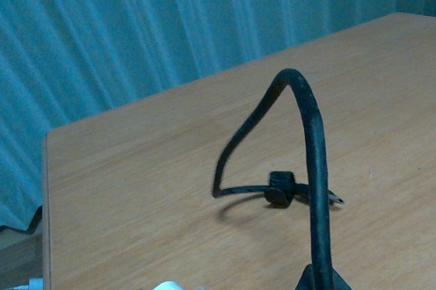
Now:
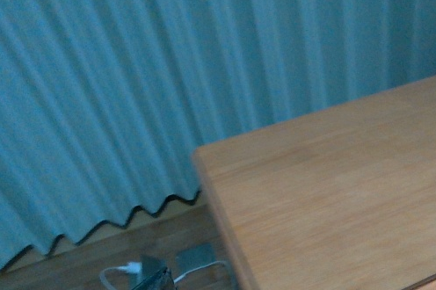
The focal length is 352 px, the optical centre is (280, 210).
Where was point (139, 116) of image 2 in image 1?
[23, 92]
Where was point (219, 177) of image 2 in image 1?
[69, 178]
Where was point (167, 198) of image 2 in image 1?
hidden
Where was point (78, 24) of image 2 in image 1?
out of view
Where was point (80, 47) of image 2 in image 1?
out of view
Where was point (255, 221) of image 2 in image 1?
[101, 268]
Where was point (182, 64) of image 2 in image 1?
[72, 22]
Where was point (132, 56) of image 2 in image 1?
out of view
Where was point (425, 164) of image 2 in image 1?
[402, 136]
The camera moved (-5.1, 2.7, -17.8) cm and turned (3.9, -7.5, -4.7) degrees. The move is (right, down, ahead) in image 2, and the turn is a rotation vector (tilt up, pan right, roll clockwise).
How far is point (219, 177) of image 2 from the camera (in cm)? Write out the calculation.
In image 1: (69, 178)
Lens distortion: small
With the camera's turn undone = (69, 178) rotated by (-3.9, 7.5, 4.7) degrees = (130, 189)
Parallax in x = 130 - 219 = -89 px
Pixels from centre = 130 - 280 = -150 px
Depth = (focal length * move right - pixels from centre * move ahead) / parallax = (352 * (-5.1) - (-150) * (-17.8)) / (-89) = (-1795.2 - 2670) / (-89) = -4465.2 / (-89) = 50.2 cm
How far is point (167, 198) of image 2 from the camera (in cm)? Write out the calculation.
In image 1: hidden, so can't triangulate
Depth ≈ 148.6 cm
